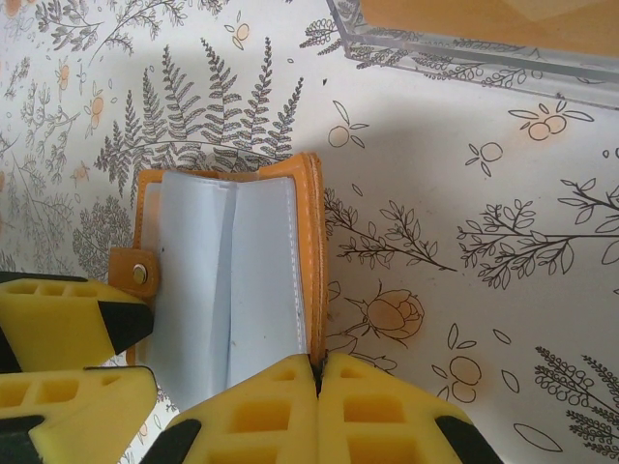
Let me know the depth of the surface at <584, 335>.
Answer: 95 mm
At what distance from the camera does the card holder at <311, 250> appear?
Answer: 96 mm
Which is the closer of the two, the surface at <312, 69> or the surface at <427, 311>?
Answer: The surface at <427, 311>
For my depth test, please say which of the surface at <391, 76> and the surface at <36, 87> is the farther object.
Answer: The surface at <36, 87>
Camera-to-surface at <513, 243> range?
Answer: 104 mm
